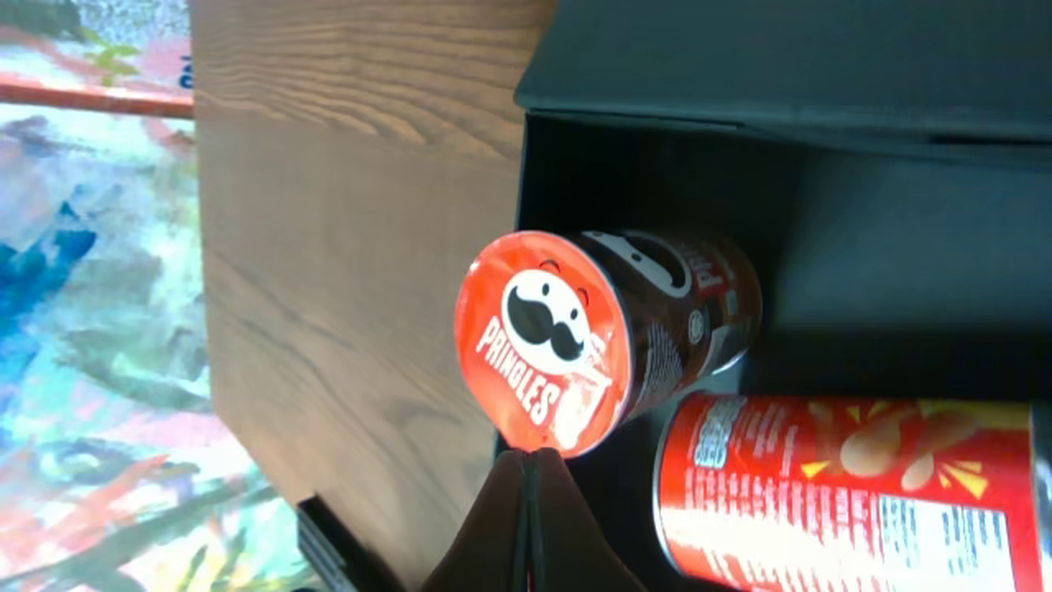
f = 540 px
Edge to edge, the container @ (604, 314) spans 6 centimetres.
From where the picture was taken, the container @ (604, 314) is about 15 centimetres away.
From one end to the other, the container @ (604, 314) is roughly 11 centimetres.
